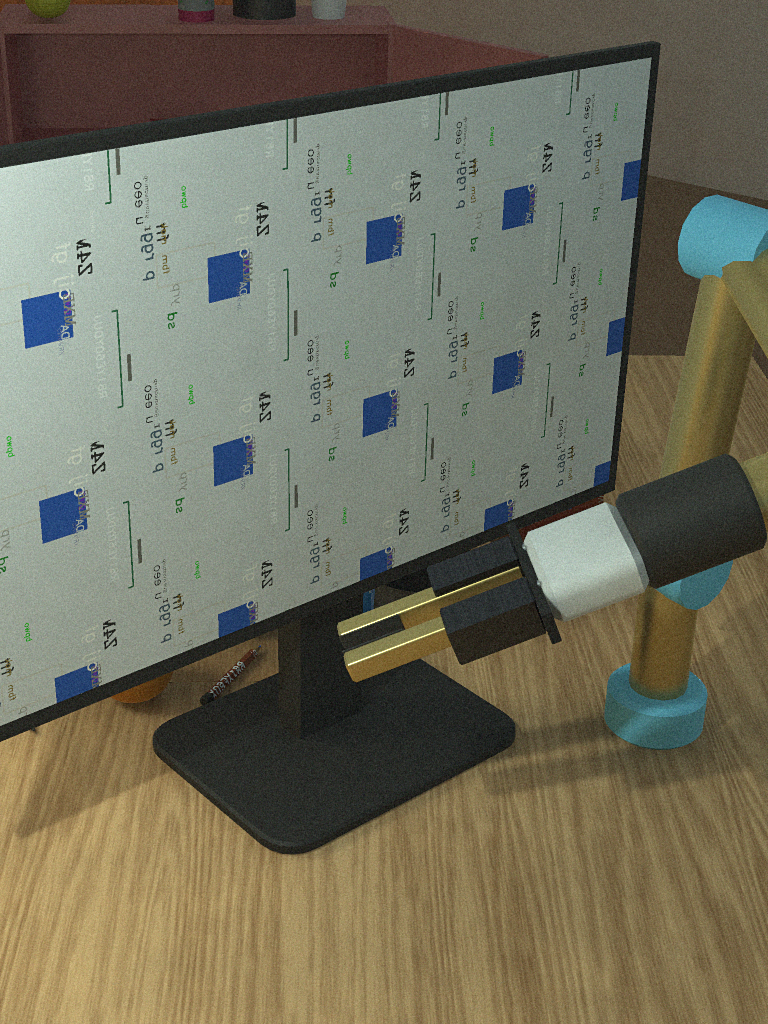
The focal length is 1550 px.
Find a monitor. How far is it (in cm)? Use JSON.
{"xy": [306, 403], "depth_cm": 95.6}
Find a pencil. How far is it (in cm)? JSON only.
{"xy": [230, 676], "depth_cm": 115.8}
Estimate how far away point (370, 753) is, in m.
1.07
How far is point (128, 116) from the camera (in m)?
2.35
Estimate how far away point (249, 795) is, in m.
1.03
